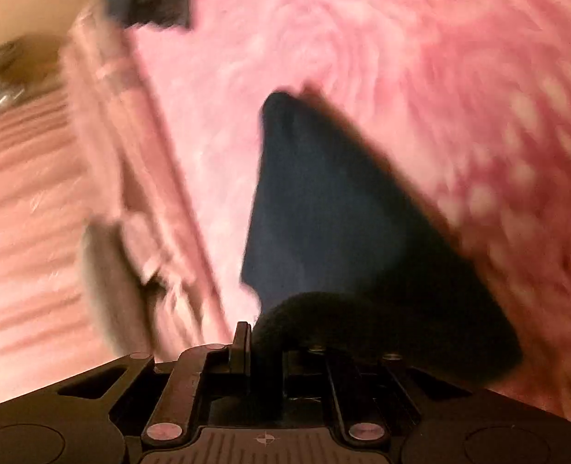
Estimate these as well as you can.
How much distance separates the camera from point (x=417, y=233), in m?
0.19 metres.
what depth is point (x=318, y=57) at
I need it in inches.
9 inches.
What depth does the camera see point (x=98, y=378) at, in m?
0.07 metres.
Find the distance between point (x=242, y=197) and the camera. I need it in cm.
45 centimetres.
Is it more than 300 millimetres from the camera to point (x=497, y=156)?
No.
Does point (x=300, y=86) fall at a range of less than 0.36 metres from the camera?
Yes.
